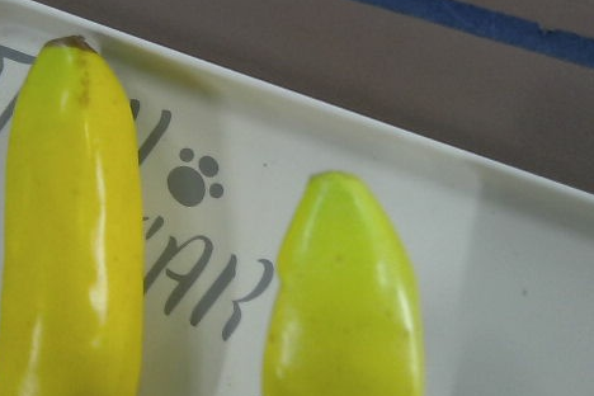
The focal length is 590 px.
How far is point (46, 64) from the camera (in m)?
0.175
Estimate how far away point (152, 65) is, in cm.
20.5
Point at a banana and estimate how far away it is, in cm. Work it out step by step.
Pixel: (67, 356)
Edges: (5, 227), (143, 240)
Size in pixels = sqrt((143 - 5)^2 + (240 - 227)^2) = 139 px
Real size: about 3.9 cm
Distance = focal length * real size / size in pixels = 590 * 3.9 / 139 = 16.6 cm
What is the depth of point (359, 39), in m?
0.202
